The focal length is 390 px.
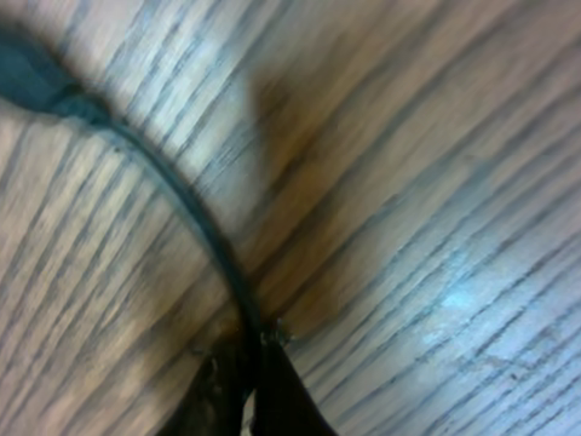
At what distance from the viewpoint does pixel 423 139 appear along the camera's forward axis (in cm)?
8.0

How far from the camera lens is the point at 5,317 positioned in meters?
0.10

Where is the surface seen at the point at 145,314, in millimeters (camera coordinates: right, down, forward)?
(-36, 24, 94)

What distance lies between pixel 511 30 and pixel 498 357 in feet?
0.23

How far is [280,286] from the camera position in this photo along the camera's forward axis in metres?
0.09

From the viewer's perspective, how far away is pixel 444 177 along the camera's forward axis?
0.08 metres

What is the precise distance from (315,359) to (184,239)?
43 millimetres

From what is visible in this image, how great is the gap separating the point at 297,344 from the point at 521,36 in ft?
0.26

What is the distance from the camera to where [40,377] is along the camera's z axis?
0.331 feet

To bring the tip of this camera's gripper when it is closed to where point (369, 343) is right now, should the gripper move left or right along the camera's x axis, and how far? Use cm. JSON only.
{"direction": "right", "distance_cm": 2.7}

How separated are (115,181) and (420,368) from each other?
8.4 cm

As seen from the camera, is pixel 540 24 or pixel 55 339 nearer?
pixel 540 24

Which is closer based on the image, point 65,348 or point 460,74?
point 460,74

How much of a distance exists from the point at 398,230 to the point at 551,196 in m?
0.03

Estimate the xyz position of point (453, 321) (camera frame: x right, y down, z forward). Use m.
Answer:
(0.037, 0.023, 0.092)

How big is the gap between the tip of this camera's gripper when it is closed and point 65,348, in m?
0.05

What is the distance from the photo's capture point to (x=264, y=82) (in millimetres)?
78

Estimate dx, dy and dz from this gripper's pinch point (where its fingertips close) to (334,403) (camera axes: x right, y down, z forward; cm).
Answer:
(1.9, 1.3, 0.6)

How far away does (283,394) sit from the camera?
0.215 ft

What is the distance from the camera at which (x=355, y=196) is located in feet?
0.28

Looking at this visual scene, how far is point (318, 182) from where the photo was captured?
83 mm

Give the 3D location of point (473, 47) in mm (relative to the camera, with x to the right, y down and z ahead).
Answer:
(34, -32, 75)

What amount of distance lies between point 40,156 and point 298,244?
0.200 ft
